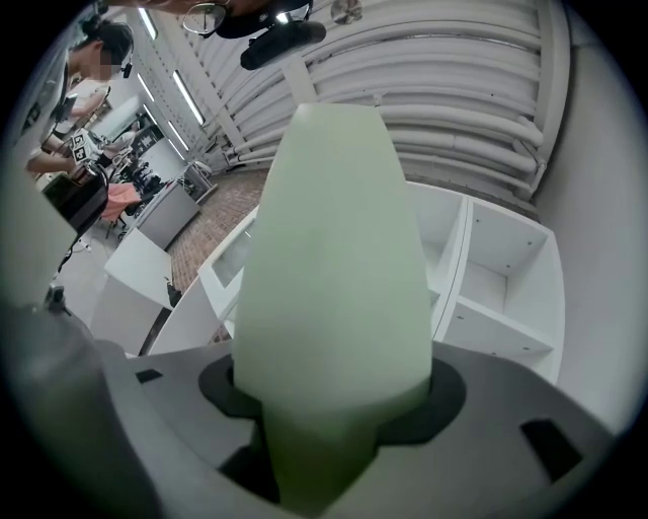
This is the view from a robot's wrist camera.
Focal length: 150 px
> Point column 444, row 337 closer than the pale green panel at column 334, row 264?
nope
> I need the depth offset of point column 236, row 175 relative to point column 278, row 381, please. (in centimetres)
232.7cm.
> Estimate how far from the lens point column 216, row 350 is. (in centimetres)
It's about 6.5cm away.
